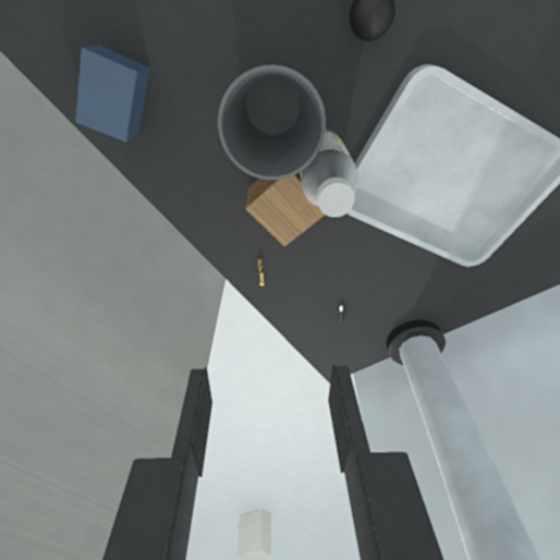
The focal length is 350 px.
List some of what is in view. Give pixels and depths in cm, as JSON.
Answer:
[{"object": "tray", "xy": [454, 168], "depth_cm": 41.4}, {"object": "cube", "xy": [282, 207], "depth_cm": 37.6}, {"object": "bolt", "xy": [260, 272], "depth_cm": 49.4}, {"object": "block", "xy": [110, 92], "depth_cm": 33.0}, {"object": "bottle", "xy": [331, 178], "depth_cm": 29.4}, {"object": "cup", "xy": [271, 122], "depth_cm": 38.2}]

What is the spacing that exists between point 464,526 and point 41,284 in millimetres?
742

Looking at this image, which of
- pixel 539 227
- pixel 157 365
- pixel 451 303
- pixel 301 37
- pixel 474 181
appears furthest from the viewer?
pixel 157 365

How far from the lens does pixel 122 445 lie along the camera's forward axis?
644mm

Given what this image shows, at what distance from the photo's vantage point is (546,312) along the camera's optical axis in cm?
66.4

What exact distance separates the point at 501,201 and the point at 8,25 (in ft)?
1.852

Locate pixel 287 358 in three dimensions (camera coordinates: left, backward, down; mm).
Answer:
(-33, -1737, 390)

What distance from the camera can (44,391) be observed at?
22.59 inches

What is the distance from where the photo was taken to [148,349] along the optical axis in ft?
2.658

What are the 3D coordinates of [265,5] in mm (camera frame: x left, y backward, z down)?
(14, -326, -255)

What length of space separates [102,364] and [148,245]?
1.337ft

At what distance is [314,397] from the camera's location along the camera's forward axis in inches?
75.42

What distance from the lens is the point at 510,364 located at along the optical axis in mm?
639

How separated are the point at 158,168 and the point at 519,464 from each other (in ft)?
2.163

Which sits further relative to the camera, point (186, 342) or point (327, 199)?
point (186, 342)

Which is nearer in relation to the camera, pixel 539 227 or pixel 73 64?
pixel 73 64

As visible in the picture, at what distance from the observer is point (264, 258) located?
0.489 metres

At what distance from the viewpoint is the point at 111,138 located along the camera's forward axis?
0.394m
